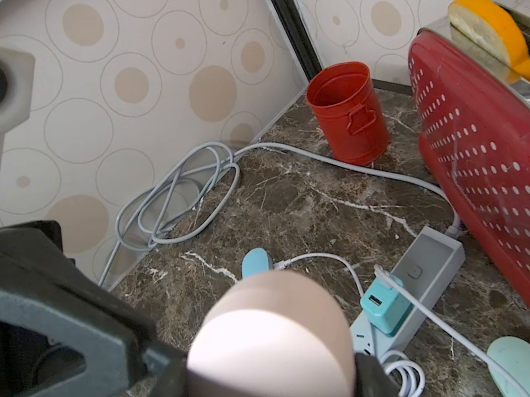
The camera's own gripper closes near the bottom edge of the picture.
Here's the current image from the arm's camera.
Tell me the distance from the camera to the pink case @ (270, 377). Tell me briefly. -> The camera is 8.1 cm from the pink case @ (270, 377).
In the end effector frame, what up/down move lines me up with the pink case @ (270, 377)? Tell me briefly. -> Move 1.3 cm up.
